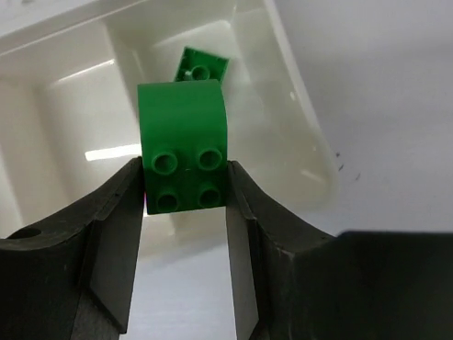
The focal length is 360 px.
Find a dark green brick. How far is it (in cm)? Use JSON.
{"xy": [182, 125], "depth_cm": 12.8}
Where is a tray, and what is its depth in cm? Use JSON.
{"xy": [288, 70], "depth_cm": 17.6}
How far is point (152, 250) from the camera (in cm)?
19.7
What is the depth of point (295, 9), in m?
0.267
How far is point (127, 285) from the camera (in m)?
0.109
